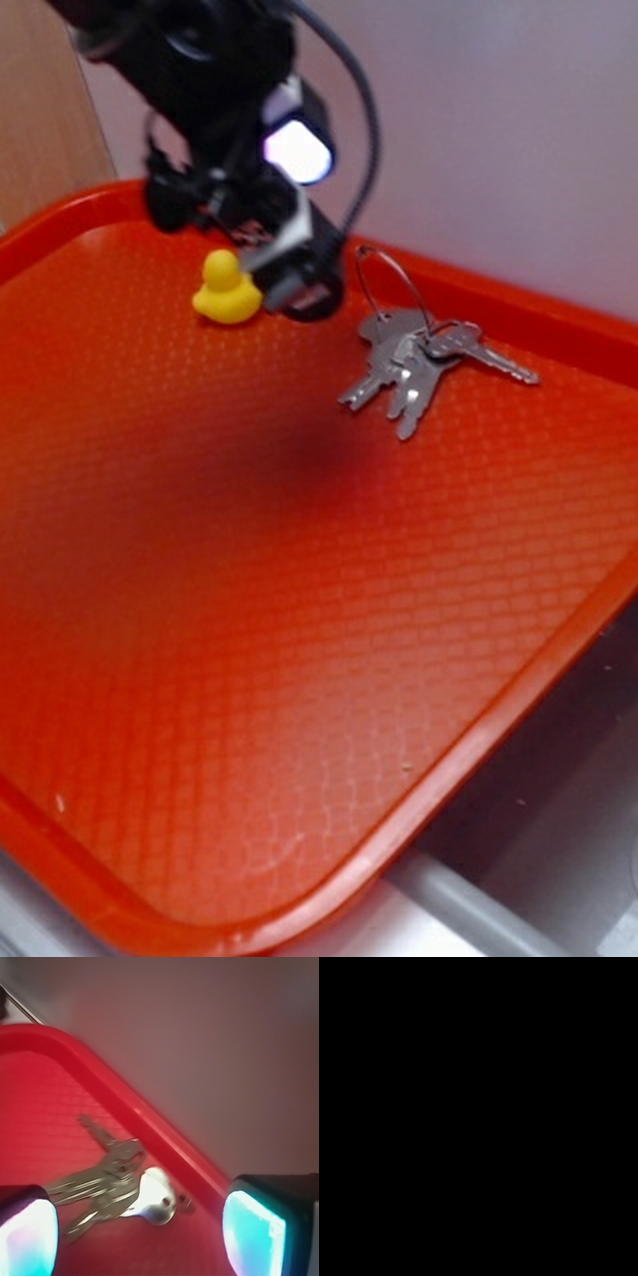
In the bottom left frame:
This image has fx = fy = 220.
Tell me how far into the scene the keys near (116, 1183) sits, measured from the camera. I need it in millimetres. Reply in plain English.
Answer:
The distance from the camera to the keys near (116, 1183) is 141 millimetres.
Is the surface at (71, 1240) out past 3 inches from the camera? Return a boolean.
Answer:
True
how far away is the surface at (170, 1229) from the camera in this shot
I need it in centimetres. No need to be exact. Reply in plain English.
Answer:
The surface at (170, 1229) is at a depth of 14 centimetres.
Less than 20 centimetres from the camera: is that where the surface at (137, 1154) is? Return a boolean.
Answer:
True
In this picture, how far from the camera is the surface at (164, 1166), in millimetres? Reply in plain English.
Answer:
Looking through the camera, the surface at (164, 1166) is about 155 millimetres away.
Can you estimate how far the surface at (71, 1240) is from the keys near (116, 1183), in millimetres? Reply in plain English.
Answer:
The vector from the keys near (116, 1183) to the surface at (71, 1240) has a length of 43 millimetres.
